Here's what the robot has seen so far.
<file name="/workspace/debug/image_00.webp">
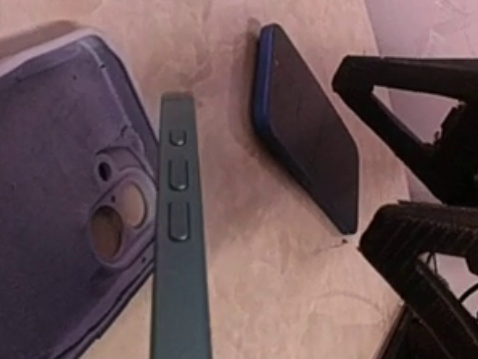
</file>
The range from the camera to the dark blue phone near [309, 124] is 12.6 in.
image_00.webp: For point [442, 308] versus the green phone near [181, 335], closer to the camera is the green phone near [181, 335].
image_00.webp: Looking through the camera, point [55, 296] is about 5.8 in away.
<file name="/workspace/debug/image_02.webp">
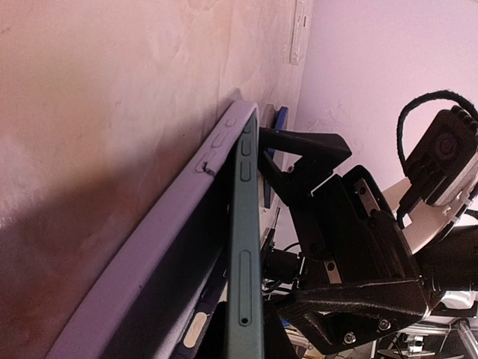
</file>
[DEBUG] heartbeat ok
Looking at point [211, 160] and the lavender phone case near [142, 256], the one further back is point [211, 160].
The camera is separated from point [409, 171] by 5.2 in.
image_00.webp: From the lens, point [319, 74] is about 15.1 in away.
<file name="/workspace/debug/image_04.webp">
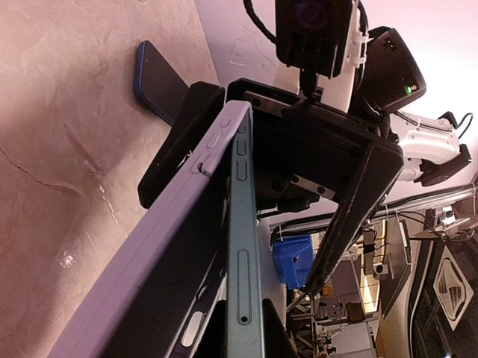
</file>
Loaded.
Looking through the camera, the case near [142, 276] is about 2.3 in away.
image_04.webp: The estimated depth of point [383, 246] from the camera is 28.7 in.
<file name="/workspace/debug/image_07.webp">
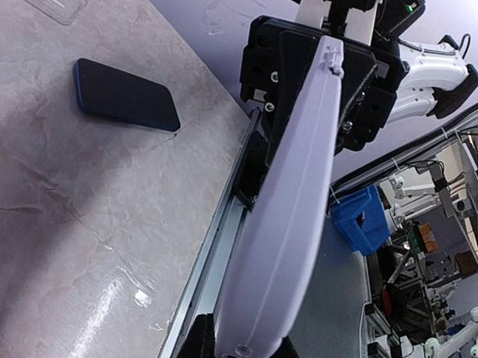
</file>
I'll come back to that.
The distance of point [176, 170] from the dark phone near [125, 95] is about 4.1 in.
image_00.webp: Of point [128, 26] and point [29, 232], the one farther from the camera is point [128, 26].
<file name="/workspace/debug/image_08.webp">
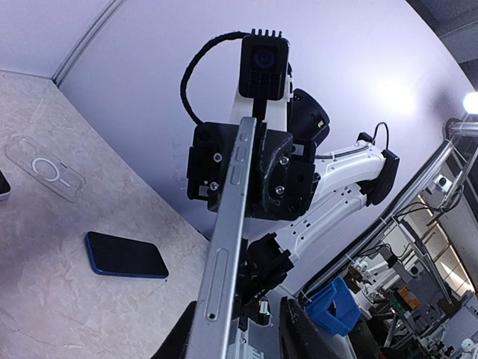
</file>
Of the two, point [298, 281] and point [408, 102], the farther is point [298, 281].
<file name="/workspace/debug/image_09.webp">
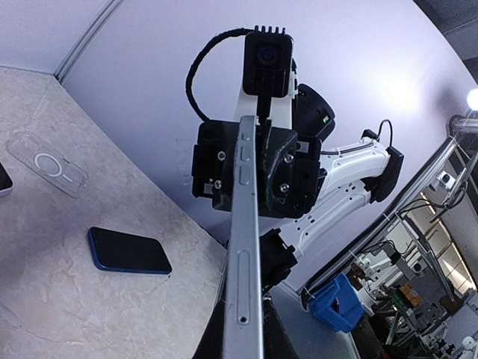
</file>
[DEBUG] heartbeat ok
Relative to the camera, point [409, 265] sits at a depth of 27.0 in.
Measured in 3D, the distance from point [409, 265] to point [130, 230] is 31.2 in.
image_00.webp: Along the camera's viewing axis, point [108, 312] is 6.2 in out.
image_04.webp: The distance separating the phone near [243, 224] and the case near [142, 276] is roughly 1.2 in.
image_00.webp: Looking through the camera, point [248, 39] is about 11.6 in away.
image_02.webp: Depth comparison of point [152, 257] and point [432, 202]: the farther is point [432, 202].
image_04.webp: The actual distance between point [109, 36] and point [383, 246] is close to 33.5 in.
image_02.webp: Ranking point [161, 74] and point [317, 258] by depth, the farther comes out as point [317, 258].
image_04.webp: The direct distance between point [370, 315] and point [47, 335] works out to 159.7 in.
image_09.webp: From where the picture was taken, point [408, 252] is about 26.8 in away.
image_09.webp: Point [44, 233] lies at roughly 10.5 in from the camera.
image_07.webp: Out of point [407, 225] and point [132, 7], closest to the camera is point [132, 7].
